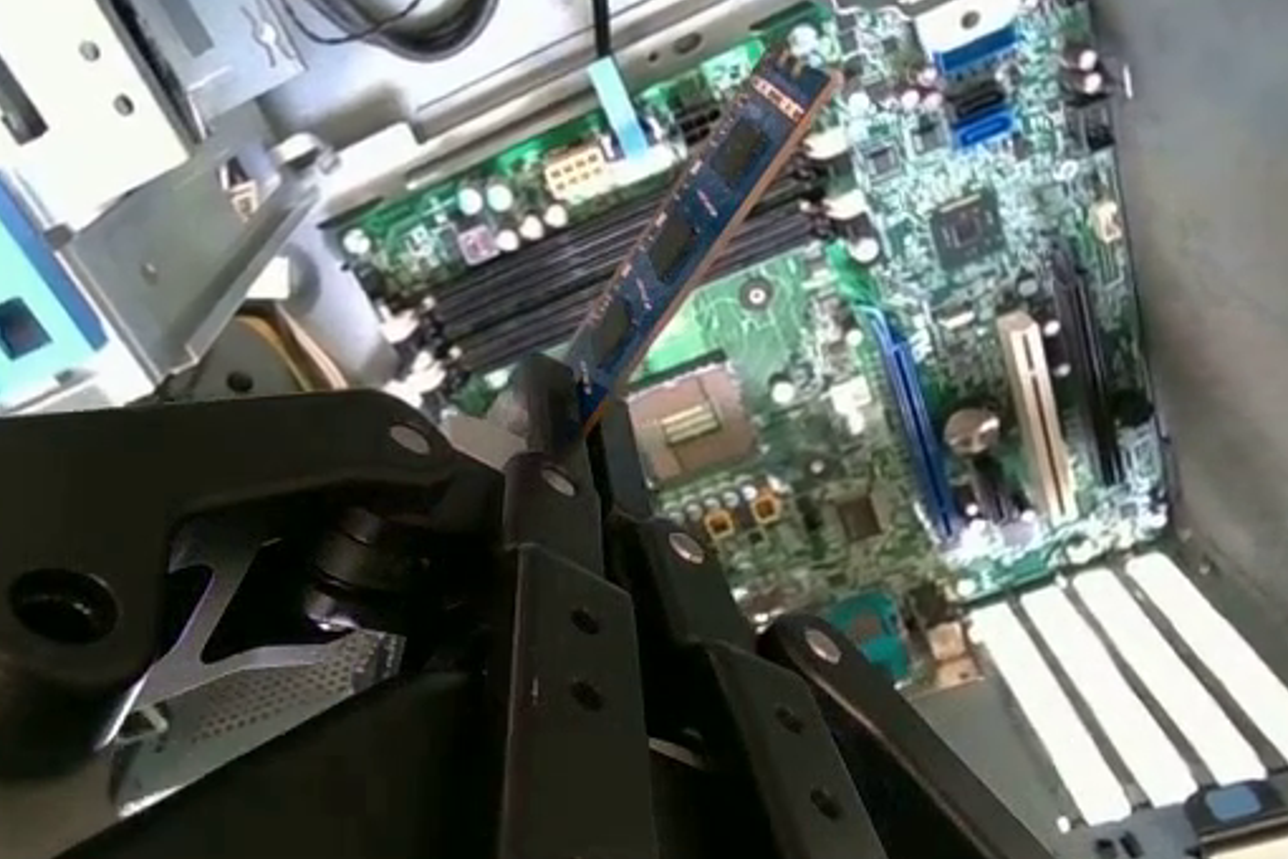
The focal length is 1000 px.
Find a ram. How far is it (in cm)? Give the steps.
Position in the image: (695, 228)
Opposite edges: (579, 385), (805, 66)
Size in pixels = sqrt((805 - 579)**2 + (385 - 66)**2) = 391 px
True size ~ 5.4 cm
Depth = focal length * true size / size in pixels = 1000 * 5.4 / 391 = 13.8 cm
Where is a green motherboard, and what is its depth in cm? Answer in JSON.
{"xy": [834, 329], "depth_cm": 35.4}
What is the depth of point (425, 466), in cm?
10.6
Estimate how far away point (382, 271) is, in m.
0.35
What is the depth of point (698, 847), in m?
0.08
